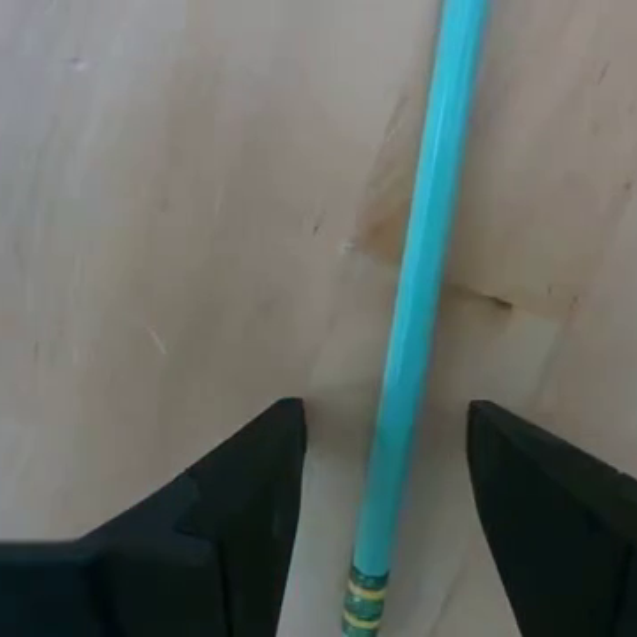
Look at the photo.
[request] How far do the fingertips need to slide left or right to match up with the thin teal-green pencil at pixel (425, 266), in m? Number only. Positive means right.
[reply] 0.005
